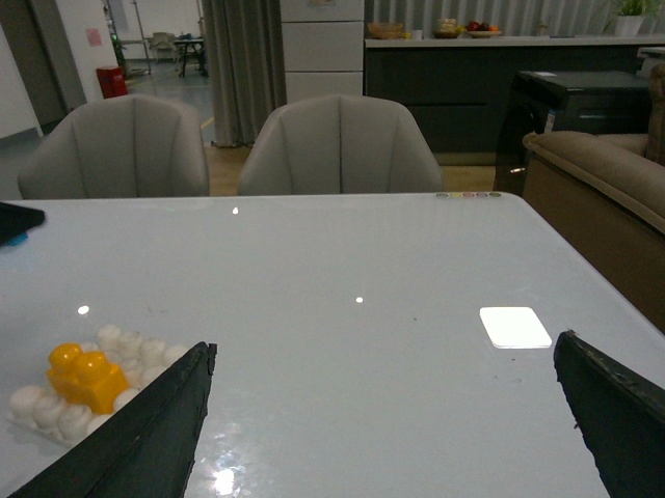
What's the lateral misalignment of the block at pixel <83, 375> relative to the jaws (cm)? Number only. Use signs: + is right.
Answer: -22.8
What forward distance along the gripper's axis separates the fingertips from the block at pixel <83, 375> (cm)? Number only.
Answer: 18.2
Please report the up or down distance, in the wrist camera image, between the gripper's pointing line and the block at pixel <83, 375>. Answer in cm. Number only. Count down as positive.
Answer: +20.3
